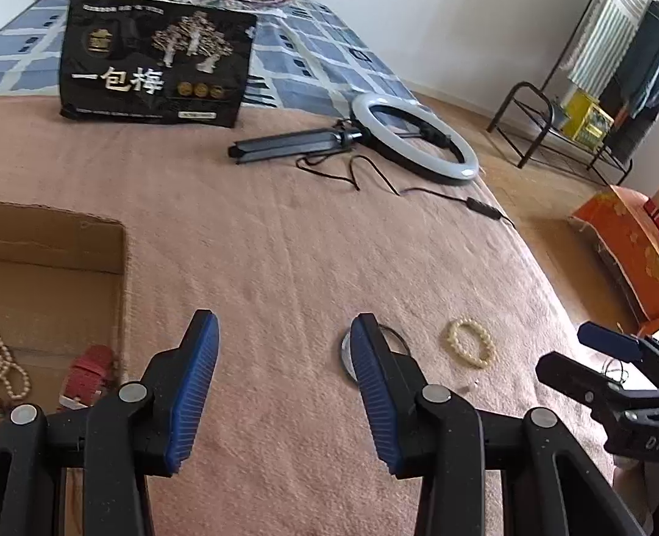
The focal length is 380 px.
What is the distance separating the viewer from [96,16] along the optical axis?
288 mm

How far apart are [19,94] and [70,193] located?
0.849 ft

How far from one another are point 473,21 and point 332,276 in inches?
73.52

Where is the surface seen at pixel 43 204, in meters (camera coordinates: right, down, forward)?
(-0.269, -0.054, 0.277)

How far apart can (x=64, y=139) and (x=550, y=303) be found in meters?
0.677

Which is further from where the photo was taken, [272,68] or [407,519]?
[272,68]

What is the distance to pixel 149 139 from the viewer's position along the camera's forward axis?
0.385 m

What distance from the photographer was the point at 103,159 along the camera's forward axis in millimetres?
340

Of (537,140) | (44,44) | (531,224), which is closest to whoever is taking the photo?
(44,44)

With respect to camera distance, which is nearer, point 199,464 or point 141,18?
point 199,464

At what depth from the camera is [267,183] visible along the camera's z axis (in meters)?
0.416

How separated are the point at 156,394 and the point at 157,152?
1.223 feet

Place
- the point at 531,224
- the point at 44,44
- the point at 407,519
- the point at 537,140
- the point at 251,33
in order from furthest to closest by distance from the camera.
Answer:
the point at 537,140 → the point at 531,224 → the point at 44,44 → the point at 251,33 → the point at 407,519

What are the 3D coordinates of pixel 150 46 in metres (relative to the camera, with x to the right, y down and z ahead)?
(-0.202, -0.253, 0.342)

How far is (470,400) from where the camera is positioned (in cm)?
33.2

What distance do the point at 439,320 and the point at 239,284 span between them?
20.8 centimetres

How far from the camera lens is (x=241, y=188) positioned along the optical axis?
0.395 meters

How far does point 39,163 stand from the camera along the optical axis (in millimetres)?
298

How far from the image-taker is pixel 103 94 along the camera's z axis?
13.46 inches

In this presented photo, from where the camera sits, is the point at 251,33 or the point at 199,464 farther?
the point at 251,33

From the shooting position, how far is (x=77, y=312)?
0.770 ft

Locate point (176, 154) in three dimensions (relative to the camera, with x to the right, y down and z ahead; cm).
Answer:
(-17.2, -12.7, 38.7)

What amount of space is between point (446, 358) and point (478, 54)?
1.963 meters
